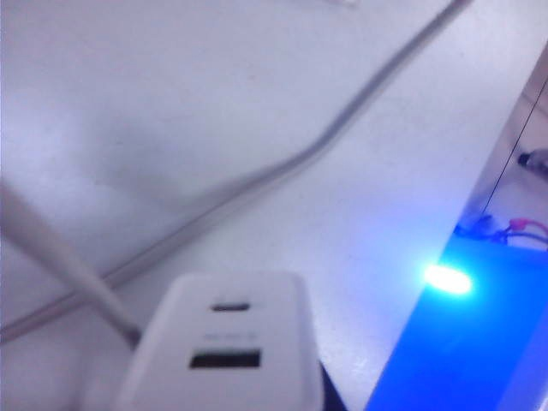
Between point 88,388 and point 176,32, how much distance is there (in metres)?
0.129

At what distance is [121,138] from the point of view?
0.133m

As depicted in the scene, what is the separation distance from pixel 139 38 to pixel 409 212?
0.128 m

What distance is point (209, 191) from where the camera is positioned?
14.5 centimetres

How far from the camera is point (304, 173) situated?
0.156 m

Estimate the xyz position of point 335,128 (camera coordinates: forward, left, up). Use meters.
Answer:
(0.158, -0.022, 0.032)

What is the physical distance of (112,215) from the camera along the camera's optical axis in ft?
0.444

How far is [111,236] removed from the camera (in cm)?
13.6

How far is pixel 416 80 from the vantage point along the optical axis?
16.7cm

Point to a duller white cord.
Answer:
[282,167]

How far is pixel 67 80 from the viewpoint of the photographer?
126 millimetres

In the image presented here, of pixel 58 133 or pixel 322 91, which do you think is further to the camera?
pixel 322 91

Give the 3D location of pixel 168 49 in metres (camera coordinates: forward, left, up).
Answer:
(0.134, 0.039, 0.054)

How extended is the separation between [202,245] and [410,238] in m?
0.093

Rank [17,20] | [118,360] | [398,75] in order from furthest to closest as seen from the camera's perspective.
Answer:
[398,75] → [118,360] → [17,20]

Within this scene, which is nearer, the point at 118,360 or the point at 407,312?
the point at 118,360

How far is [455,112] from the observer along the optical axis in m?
0.175

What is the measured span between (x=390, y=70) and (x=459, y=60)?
35mm
